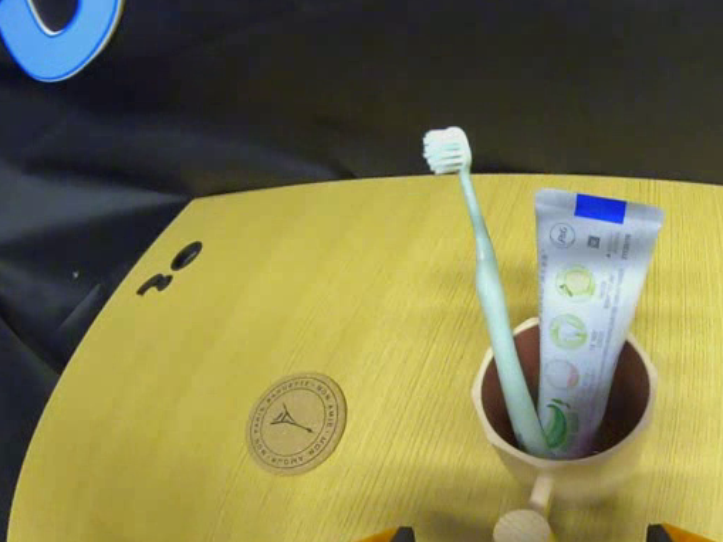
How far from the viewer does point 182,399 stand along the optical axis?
0.416 metres

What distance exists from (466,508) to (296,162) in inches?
18.93

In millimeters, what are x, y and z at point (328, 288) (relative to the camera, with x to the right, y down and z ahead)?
(-32, 18, 440)

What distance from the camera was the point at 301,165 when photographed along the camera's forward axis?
0.572 metres

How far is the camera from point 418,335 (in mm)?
350

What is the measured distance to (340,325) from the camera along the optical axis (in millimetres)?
395

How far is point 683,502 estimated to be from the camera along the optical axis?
0.569 feet

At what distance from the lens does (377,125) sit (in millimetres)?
451

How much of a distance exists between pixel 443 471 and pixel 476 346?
10.7 centimetres

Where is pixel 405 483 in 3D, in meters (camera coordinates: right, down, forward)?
(0.020, 0.151, 0.262)

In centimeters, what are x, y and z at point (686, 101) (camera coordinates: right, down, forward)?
(23.5, -16.6, 27.2)

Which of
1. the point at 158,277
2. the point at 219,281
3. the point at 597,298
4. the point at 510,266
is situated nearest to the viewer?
the point at 597,298

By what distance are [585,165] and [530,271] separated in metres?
0.150

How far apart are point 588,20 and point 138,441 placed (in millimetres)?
562

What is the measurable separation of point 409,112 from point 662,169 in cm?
24.9

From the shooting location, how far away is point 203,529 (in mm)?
299

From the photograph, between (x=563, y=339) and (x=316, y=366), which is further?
(x=316, y=366)

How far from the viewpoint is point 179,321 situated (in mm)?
518

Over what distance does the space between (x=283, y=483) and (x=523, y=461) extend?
0.691ft

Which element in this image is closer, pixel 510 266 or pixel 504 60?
pixel 504 60

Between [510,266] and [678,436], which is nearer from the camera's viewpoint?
[678,436]

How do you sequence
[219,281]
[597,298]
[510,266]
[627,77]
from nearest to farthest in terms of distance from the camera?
[597,298] < [627,77] < [510,266] < [219,281]

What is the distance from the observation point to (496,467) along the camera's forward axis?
9.63 inches
